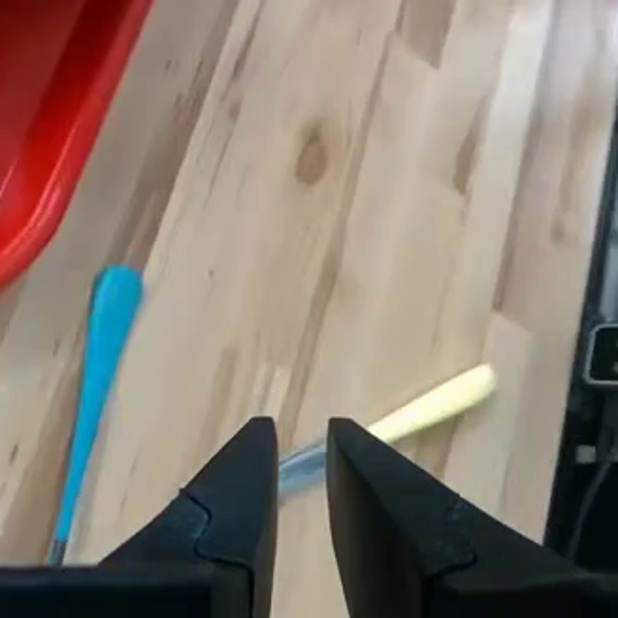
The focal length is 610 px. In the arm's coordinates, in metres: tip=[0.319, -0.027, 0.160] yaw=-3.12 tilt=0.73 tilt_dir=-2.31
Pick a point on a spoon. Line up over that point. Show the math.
Spoon: at (95, 407)
Spot straight below the gripper: (72, 447)
Gap right in the image ≈ 0.008 m
Gap up in the image ≈ 0.016 m
Image right, in the arm's axes = (cos(yaw), sin(yaw)) = (cos(-3.12), sin(-3.12)) = (-1.000, -0.022)
Image up, in the arm's axes = (-sin(yaw), cos(yaw)) = (0.022, -1.000)
Move = gap right × image right + gap up × image up = 0.008 × (-1.000, -0.022) + 0.016 × (0.022, -1.000) = (-0.008, -0.016) m
Goal = tip + move = (0.319, -0.027) + (-0.008, -0.016) = (0.311, -0.043) m
Length of the move = √((-0.008)² + (-0.016)²) = 0.018 m
Lined up to begin with (within 0.02 m)? 0.018 < 0.02, so yes
